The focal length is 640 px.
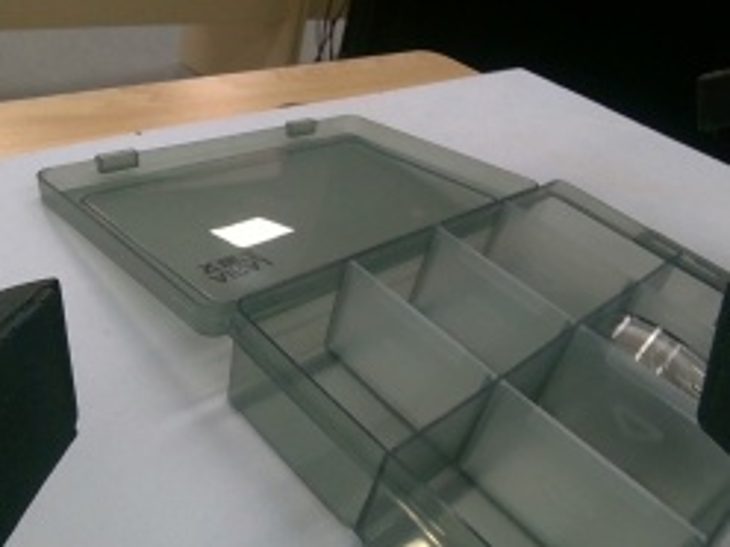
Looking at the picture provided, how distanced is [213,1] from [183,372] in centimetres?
160.0

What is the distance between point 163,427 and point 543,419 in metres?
0.114

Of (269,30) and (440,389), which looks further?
(269,30)

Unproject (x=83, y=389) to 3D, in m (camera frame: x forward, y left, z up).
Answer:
(0.200, 0.091, -0.038)

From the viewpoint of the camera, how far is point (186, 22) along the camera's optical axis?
5.220 ft

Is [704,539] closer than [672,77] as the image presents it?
Yes

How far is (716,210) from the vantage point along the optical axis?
440 millimetres

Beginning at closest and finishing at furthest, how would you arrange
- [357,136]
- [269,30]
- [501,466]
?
[501,466], [357,136], [269,30]

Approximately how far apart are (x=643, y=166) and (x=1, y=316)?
0.476m

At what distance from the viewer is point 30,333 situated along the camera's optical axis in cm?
7.6

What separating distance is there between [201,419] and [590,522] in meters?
0.118

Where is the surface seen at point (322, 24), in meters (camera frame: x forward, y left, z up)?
(1.845, 0.126, 0.713)

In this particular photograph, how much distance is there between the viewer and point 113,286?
0.794 feet

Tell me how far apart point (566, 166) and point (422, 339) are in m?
0.286

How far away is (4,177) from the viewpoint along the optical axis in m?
0.281

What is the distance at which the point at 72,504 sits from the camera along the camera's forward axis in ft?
0.550

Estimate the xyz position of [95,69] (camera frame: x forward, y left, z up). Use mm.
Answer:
(2032, 879, 666)

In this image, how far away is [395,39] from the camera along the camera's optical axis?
56.69 inches

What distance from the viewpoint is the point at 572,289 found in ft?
0.887

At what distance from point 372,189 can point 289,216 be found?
5.6cm

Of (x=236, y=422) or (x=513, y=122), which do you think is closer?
(x=236, y=422)

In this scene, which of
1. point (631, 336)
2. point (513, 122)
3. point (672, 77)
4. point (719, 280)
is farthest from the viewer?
point (672, 77)

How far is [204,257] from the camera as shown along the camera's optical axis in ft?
0.874
